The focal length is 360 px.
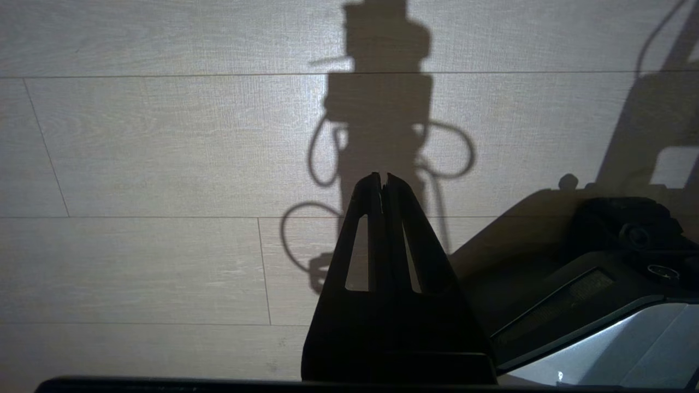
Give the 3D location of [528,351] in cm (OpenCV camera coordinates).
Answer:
(15.7, 13.3, 31.2)

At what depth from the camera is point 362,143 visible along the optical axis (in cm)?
47.9

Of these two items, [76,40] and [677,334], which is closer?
[677,334]

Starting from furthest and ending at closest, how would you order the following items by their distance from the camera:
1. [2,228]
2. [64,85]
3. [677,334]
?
1. [2,228]
2. [64,85]
3. [677,334]

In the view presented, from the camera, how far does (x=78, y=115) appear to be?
474 millimetres

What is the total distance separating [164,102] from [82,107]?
0.114 m

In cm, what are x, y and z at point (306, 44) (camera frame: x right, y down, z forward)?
(-5.5, -19.2, 43.6)

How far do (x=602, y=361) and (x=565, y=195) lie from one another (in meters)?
0.267

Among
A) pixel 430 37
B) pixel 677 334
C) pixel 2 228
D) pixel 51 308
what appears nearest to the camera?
pixel 677 334

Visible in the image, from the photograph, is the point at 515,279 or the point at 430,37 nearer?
the point at 430,37

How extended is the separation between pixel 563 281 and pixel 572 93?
254mm

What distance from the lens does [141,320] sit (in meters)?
0.598

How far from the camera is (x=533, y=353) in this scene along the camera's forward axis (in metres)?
0.309

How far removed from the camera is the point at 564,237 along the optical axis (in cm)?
52.2

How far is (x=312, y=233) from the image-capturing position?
52.8 cm

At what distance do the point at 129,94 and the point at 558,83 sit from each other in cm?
55.3

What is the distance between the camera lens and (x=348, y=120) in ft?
1.536

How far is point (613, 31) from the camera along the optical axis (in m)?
0.423

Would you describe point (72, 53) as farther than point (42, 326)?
No

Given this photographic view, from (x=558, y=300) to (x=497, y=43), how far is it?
302mm

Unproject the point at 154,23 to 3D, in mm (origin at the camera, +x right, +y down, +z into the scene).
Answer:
(-240, -217, 430)

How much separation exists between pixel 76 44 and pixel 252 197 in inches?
11.30

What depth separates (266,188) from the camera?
503 mm
